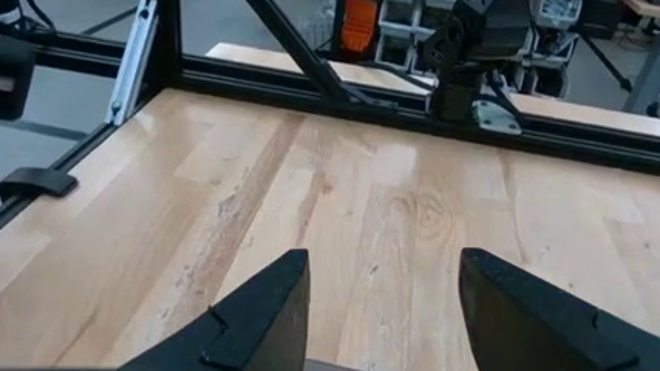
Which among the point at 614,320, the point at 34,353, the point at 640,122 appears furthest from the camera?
the point at 640,122

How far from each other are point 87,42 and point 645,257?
700 millimetres

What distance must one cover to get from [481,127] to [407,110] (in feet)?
0.297

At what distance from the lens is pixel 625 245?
46.2 centimetres

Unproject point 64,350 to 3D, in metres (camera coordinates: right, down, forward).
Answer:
(-0.165, 0.102, 0.308)

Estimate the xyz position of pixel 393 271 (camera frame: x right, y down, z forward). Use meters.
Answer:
(0.051, 0.069, 0.401)

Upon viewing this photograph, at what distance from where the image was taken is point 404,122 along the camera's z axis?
603mm

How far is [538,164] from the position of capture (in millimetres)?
573

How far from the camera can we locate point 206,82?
0.625 m

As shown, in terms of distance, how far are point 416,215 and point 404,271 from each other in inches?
3.08

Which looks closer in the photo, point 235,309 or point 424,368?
point 235,309

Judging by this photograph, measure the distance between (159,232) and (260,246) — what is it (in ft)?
0.271

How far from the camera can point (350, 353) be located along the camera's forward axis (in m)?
0.331

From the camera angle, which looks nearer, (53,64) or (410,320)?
(410,320)

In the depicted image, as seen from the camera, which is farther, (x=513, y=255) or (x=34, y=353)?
(x=513, y=255)

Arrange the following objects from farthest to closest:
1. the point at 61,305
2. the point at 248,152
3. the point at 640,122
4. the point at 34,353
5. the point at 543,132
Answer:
1. the point at 640,122
2. the point at 543,132
3. the point at 248,152
4. the point at 61,305
5. the point at 34,353

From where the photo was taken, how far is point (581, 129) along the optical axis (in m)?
0.621

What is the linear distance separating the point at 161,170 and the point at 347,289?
223mm

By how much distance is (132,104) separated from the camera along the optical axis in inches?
22.10

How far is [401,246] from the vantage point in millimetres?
428

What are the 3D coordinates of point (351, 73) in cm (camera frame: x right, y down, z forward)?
(3.2, -16.5, 73.3)

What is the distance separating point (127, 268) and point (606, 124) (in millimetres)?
632

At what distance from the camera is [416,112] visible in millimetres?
609
